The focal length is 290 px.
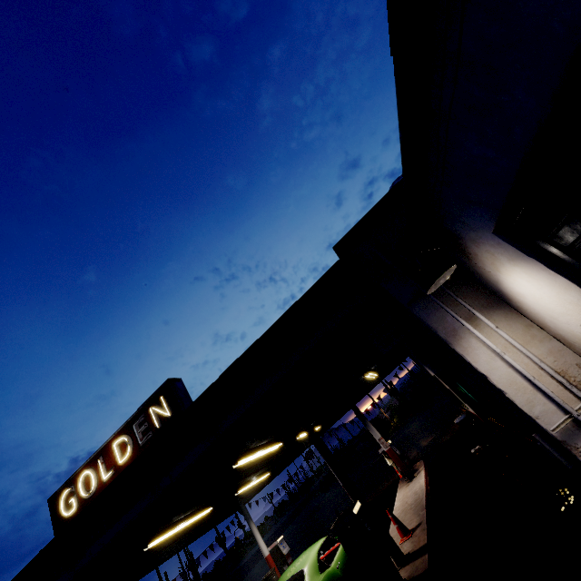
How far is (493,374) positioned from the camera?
12.1ft

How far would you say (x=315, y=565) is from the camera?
6.89 metres

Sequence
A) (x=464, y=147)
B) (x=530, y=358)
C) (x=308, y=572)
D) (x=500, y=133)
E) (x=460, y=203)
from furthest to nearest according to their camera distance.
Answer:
(x=308, y=572) > (x=530, y=358) > (x=460, y=203) > (x=464, y=147) > (x=500, y=133)

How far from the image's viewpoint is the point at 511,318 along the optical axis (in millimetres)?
3768

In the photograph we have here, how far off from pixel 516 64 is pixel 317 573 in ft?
30.5

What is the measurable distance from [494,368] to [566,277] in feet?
5.28

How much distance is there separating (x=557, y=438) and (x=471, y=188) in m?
3.01

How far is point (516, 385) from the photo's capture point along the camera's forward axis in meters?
3.55

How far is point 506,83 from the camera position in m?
1.66

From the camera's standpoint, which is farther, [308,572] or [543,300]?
[308,572]

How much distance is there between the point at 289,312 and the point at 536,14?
4134mm

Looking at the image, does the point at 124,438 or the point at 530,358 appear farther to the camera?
the point at 124,438

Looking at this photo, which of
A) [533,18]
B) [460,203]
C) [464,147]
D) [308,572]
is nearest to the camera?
[533,18]

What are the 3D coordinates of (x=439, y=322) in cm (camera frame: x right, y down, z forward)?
(210, 45, 408)

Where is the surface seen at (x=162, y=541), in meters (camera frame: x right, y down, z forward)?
(-4.48, 8.82, 10.20)

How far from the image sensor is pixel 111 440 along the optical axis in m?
8.38

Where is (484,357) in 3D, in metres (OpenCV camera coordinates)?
(2.51, 0.86, 3.76)

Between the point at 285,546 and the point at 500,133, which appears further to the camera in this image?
the point at 285,546

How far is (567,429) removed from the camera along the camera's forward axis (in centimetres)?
327

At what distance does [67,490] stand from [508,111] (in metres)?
12.3

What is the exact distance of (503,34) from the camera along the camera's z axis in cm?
149

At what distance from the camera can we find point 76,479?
846cm

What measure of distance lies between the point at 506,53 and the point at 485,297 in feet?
10.3
